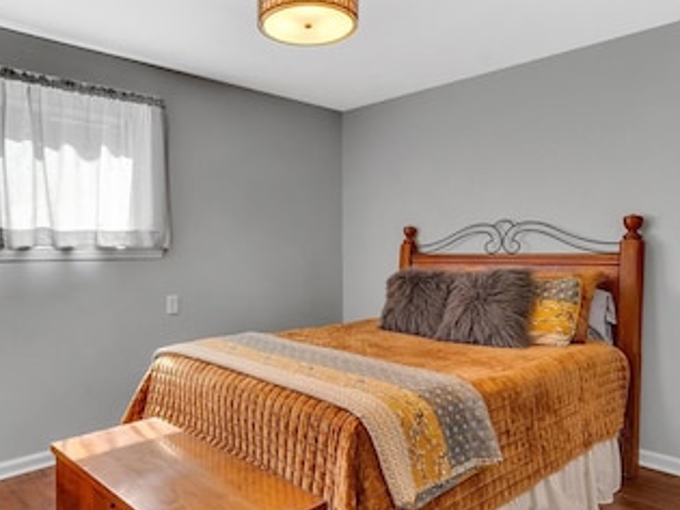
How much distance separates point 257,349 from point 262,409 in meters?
0.62

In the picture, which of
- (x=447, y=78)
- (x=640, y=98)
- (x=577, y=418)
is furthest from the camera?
(x=447, y=78)

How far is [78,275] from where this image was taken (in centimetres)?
298

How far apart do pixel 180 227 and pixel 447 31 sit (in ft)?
6.24

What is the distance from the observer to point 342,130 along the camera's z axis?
4.53 meters

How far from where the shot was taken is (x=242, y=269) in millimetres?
3803

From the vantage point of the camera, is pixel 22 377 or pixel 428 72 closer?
pixel 22 377

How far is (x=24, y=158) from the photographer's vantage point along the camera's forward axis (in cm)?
273

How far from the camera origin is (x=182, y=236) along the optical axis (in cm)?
345

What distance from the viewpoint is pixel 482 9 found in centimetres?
269

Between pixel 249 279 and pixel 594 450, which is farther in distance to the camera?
pixel 249 279

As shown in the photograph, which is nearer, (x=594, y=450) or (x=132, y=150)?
(x=594, y=450)

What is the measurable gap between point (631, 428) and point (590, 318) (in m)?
0.59

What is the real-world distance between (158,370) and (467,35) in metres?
2.27

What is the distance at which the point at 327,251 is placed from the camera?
4.41m

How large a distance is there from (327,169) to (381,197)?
49 centimetres

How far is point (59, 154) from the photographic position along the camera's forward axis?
2843 mm

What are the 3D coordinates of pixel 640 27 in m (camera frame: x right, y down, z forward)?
(1.51, -1.16, 2.99)

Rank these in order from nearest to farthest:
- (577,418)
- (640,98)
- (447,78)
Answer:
(577,418) → (640,98) → (447,78)

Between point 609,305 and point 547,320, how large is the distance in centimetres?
45

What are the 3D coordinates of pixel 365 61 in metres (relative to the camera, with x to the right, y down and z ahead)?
(0.14, -1.14, 3.33)

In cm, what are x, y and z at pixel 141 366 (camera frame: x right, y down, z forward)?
(-119, 66, 324)

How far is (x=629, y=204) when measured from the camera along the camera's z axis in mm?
3110
